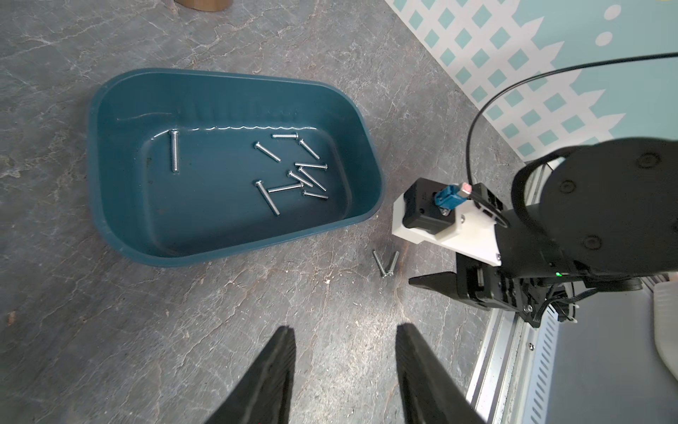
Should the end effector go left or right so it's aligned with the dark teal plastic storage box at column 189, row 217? left
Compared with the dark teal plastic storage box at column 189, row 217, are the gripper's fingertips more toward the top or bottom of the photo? bottom
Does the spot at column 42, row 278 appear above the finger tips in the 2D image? yes
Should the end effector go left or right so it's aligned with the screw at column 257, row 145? left
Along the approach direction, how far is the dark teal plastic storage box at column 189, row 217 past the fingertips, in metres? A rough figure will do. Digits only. 0.14
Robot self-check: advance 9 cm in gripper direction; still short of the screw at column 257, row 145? yes
